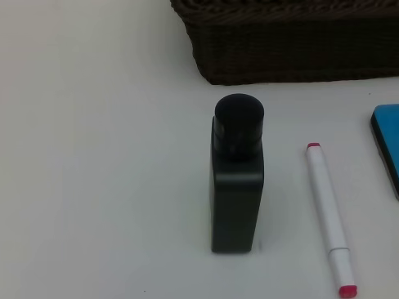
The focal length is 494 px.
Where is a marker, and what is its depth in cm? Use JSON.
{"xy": [330, 219], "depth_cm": 42.1}
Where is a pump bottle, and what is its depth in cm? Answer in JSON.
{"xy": [236, 186], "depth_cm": 33.3}
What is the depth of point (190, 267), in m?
0.406
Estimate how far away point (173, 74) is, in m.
0.542
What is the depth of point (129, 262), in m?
0.407
